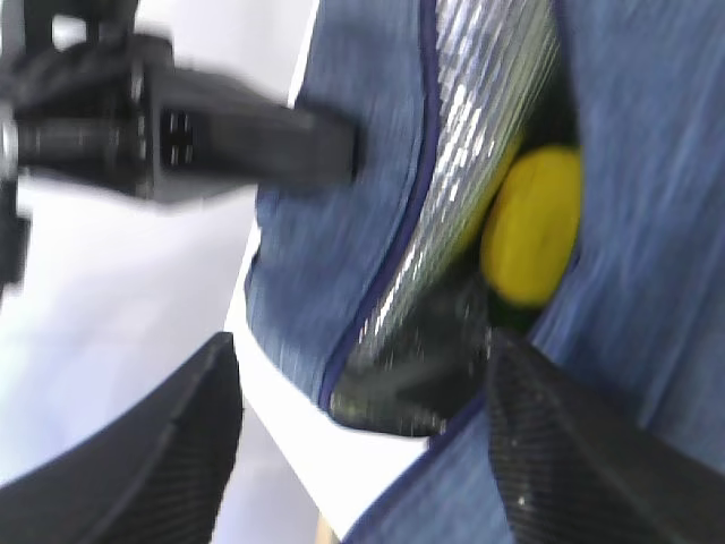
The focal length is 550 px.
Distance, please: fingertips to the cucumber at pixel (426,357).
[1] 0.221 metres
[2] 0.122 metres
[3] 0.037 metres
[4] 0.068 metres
2
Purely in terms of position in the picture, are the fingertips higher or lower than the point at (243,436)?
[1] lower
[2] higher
2
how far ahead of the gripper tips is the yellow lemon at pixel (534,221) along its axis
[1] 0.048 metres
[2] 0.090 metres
2
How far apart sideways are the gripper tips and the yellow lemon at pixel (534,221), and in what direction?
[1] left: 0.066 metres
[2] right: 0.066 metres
2
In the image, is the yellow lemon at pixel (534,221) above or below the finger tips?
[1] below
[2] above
2
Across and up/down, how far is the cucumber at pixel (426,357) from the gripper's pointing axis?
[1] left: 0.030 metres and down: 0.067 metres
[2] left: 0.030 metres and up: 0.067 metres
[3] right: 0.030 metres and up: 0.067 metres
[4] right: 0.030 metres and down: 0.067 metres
4
